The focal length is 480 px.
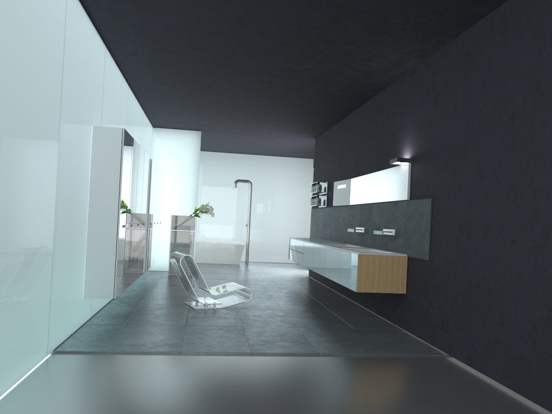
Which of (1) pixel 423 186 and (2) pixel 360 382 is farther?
(1) pixel 423 186

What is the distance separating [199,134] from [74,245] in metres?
7.62

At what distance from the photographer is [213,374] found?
179 inches

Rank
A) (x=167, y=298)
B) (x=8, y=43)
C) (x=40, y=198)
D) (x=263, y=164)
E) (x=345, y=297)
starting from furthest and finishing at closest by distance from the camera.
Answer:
(x=263, y=164), (x=345, y=297), (x=167, y=298), (x=40, y=198), (x=8, y=43)

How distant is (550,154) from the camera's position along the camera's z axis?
4084mm

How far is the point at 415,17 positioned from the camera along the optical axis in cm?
528

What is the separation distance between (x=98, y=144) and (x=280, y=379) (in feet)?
12.4

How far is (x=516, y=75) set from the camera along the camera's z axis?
15.1 feet

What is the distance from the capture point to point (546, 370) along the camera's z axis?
399 centimetres

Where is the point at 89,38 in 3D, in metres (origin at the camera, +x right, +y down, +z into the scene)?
(-2.25, -2.16, 5.77)

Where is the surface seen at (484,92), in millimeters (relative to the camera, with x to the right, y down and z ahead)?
(2233, -1336, 5109)

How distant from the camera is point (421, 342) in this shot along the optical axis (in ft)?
20.2

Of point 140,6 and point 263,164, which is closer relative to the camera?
point 140,6

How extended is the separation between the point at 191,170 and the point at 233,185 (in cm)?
406

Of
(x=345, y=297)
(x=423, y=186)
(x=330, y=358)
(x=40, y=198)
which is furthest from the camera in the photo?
(x=345, y=297)

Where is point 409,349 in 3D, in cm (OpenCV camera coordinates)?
(161, 159, 577)

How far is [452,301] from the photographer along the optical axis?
18.2ft

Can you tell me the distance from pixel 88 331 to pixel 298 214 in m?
11.7

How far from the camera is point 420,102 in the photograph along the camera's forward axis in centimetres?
667

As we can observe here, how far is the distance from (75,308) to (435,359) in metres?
4.29

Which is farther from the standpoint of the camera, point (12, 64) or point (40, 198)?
point (40, 198)

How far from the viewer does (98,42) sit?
6.26 metres

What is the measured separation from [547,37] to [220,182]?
43.3 feet
